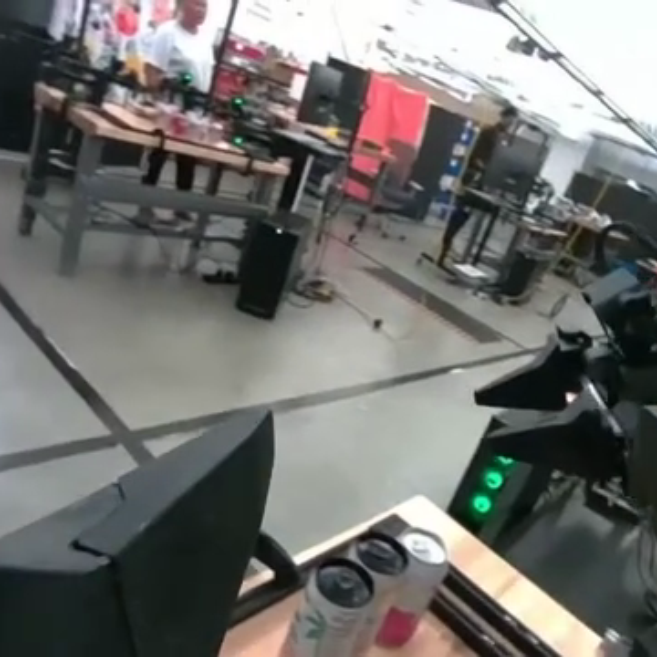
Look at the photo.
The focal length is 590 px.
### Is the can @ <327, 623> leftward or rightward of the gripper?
left

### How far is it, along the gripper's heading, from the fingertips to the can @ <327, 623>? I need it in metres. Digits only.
0.277

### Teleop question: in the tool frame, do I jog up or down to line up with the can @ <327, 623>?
down

